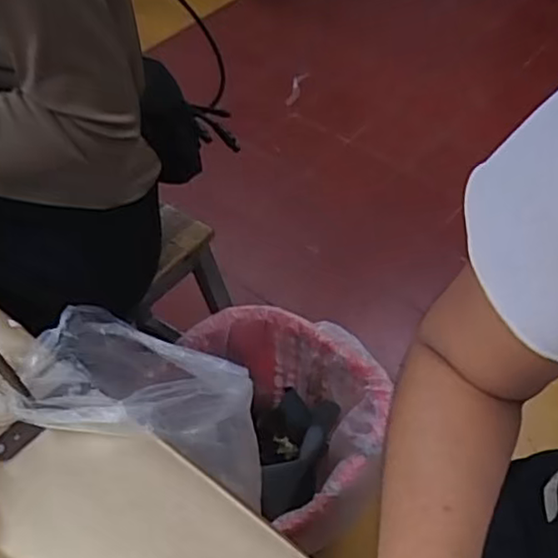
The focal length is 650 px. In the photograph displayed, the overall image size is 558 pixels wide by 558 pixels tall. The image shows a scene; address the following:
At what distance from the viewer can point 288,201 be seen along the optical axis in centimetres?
174.9

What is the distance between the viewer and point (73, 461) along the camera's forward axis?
0.459 m

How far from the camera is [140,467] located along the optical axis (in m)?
0.453

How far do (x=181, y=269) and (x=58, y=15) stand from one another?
449mm

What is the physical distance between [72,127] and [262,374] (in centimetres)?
60.3

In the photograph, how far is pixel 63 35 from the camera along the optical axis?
523 mm

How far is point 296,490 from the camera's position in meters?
0.884

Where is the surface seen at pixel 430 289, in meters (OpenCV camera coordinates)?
(0.368, 0.035, 1.544)

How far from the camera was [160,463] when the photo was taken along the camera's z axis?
1.487 feet

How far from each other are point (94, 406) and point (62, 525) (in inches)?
3.38

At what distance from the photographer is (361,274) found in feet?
5.263

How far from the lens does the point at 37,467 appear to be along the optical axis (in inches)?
17.92

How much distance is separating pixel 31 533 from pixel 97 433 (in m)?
0.080

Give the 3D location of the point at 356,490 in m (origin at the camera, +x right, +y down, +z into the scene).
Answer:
(0.101, 0.276, 0.799)

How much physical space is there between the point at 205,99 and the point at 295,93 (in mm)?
352

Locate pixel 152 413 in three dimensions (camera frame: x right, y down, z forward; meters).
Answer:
(-0.092, 0.103, 0.479)

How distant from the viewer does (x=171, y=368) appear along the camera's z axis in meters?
0.658
